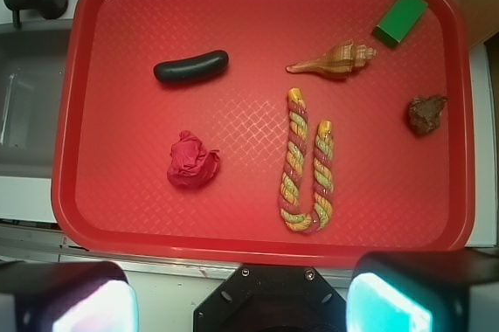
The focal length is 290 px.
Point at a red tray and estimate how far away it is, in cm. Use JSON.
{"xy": [256, 240], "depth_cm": 27.6}
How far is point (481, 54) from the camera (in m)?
0.29
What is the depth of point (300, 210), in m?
0.27
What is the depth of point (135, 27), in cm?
30.0
